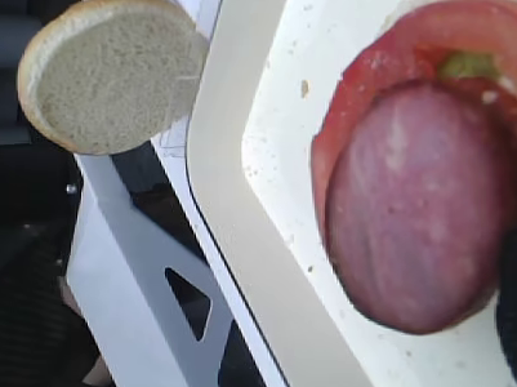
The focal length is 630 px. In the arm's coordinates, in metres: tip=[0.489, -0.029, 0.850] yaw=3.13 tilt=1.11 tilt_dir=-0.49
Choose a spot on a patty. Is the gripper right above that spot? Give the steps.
Patty: at (419, 207)
Spot straight below the gripper: (404, 260)
Gap right in the image ≈ 0.005 m
Gap up in the image ≈ 0.012 m
Image right, in the arm's axes = (cos(yaw), sin(yaw)) = (cos(3.13), sin(3.13)) = (-1.000, 0.012)
Image up, in the arm's axes = (-sin(yaw), cos(yaw)) = (-0.012, -1.000)
Move = gap right * image right + gap up * image up = 0.005 * (-1.000, 0.012) + 0.012 * (-0.012, -1.000) = (-0.005, -0.012) m
Target = tip + move = (0.489, -0.029) + (-0.005, -0.012) = (0.484, -0.041) m
Length of the move = sqrt((-0.005)^2 + (-0.012)^2) = 0.013 m
Lined up (within 0.02 m)? 0.013 < 0.02, so yes
